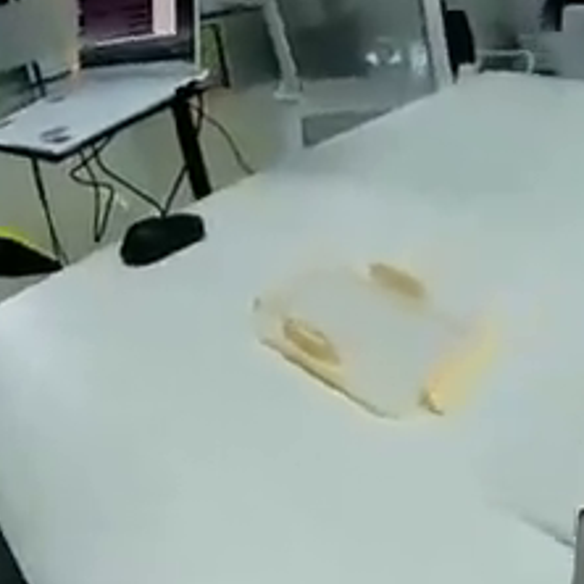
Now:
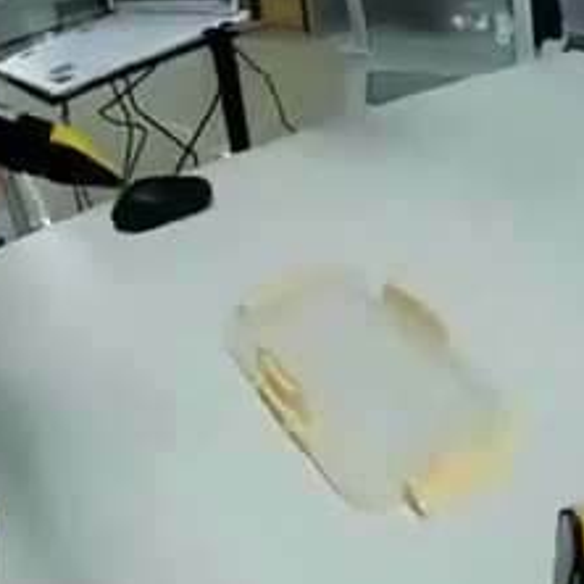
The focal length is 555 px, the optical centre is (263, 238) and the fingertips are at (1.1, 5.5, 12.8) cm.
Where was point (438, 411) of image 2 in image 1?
[432, 345]
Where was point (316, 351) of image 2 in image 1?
[332, 315]
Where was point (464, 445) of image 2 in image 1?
[459, 363]
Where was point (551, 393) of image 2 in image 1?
[516, 321]
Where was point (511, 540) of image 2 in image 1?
[511, 418]
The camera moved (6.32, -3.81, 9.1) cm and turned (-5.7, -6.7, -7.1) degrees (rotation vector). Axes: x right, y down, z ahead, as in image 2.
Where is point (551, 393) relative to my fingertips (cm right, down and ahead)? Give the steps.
Same point in image 1: (516, 321)
Lens distortion: too large to triangulate
Estimated depth ≈ 28.2 cm
Right of the camera ≈ 16.6 cm
Down from the camera ≈ 8.9 cm
Offset = (right, down, depth) - fingertips = (16.6, 8.9, 28.2) - (1.1, 5.5, 12.8) = (15.5, 3.4, 15.4) cm
Between the fingers? no
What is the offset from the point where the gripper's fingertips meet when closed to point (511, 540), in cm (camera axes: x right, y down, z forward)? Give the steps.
Same point in image 1: (511, 418)
Lens distortion: too large to triangulate
Estimated depth ≈ 21.2 cm
Right of the camera ≈ 11.5 cm
Down from the camera ≈ 14.1 cm
Offset = (right, down, depth) - fingertips = (11.5, 14.1, 21.2) - (1.1, 5.5, 12.8) = (10.4, 8.6, 8.4) cm
Between the fingers? no
